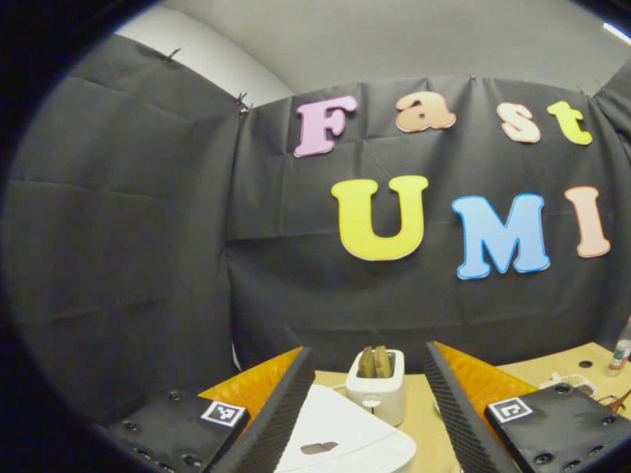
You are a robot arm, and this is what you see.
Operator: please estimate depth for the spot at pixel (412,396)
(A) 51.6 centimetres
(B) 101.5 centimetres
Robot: A
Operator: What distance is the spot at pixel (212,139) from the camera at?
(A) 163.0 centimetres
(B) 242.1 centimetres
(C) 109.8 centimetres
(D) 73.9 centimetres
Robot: C
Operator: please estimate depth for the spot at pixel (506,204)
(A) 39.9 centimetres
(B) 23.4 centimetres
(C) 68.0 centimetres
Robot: C
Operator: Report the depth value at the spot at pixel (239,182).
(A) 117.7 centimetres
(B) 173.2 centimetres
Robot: A
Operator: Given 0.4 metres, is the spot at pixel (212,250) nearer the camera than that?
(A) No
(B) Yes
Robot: A
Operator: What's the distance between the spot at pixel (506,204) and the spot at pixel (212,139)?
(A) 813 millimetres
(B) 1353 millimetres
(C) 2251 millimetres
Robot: B
